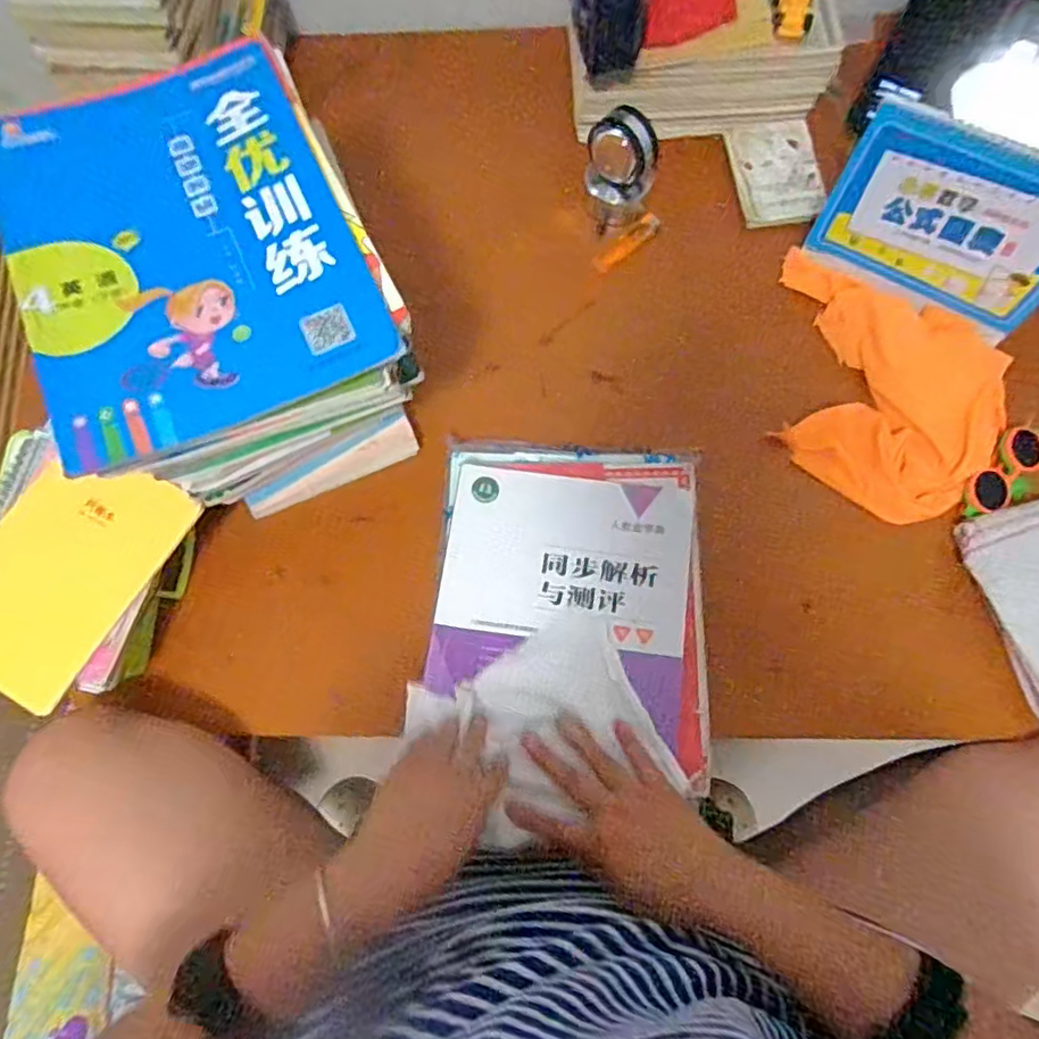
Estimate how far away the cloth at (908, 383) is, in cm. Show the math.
Opposite edges: (790, 249), (947, 514)
Actual span ≈ 30.0 cm
Apparent span = √((947 − 790)² + (514 − 249)²) = 308 px
Focal length ≈ 660 px
Depth = focal length × actual span ÷ apparent span = 660 × 30.0 ÷ 308 = 64.3 cm
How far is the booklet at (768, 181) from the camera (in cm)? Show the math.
Opposite edges: (763, 122), (789, 225)
Actual span ≈ 11.6 cm
Apparent span = √((789 − 763)² + (225 − 122)²) = 106 px
Depth = focal length × actual span ÷ apparent span = 660 × 11.6 ÷ 106 = 72.2 cm
